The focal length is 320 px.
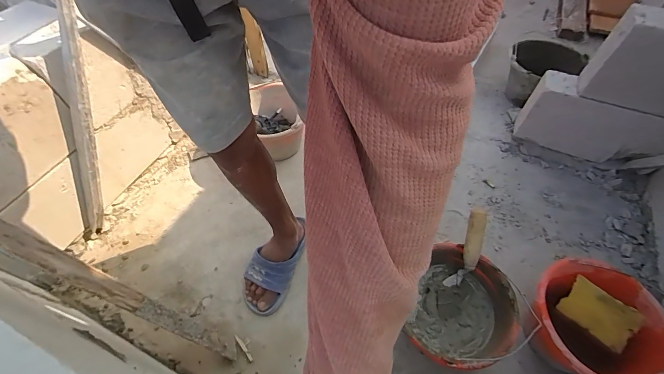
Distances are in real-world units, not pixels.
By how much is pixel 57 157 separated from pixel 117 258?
29.0cm

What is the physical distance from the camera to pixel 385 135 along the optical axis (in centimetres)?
14.3

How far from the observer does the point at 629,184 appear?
90.6 cm

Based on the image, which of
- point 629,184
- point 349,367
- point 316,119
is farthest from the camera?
point 629,184

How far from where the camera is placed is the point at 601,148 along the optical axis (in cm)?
90.3

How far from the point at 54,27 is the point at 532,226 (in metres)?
1.238

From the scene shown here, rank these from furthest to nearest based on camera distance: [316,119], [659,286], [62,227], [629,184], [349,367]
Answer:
[629,184]
[62,227]
[659,286]
[349,367]
[316,119]

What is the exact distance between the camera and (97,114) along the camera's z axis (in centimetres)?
77.6

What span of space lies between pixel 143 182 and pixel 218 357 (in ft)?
1.870

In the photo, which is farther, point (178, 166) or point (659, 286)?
point (178, 166)

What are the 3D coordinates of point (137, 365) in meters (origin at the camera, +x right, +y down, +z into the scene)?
(-0.312, 0.286, 0.516)

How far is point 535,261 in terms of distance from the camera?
80.7 centimetres

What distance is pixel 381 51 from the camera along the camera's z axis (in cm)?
12.1

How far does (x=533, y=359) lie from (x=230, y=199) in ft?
2.810

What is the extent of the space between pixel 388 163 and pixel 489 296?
668 millimetres

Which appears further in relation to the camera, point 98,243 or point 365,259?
point 98,243

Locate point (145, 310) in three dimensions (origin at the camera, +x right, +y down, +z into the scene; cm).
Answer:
(-33.0, 21.9, 57.2)

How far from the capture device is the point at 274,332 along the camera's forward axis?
75.4 cm

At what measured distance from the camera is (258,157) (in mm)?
589

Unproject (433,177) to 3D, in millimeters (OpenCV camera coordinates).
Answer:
(49, -4, 157)

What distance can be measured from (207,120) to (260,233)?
506mm

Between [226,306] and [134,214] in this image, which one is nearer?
[226,306]

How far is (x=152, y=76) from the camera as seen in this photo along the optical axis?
416 mm
